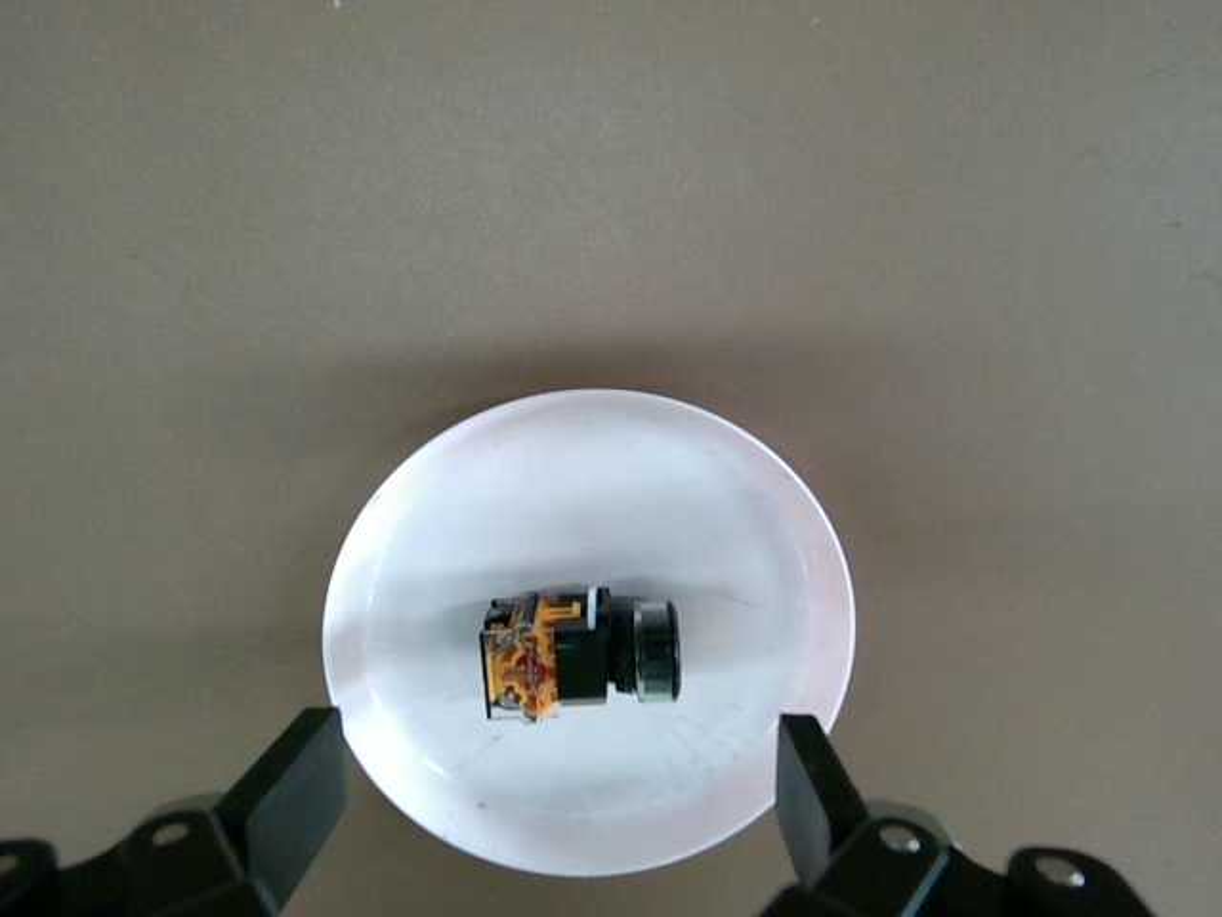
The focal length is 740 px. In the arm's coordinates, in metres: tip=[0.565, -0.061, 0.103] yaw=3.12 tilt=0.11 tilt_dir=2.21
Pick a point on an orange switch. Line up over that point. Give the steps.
Orange switch: at (573, 652)
Going straight down, the gripper lands at: (563, 569)
Offset right in the image ≈ 0.002 m
Offset up in the image ≈ -0.019 m
Image right, in the arm's axes = (cos(yaw), sin(yaw)) = (cos(3.12), sin(3.12)) = (-1.000, 0.022)
Image up, in the arm's axes = (-sin(yaw), cos(yaw)) = (-0.022, -1.000)
Move = offset right × image right + offset up × image up = 0.002 × (-1.000, 0.022) + (-0.019) × (-0.022, -1.000) = (-0.002, 0.019) m
Goal = tip + move = (0.565, -0.061) + (-0.002, 0.019) = (0.563, -0.042) m
Distance to move = √((-0.002)² + 0.019²) = 0.019 m
Lined up already (within 0.02 m)? 0.019 < 0.02, so yes
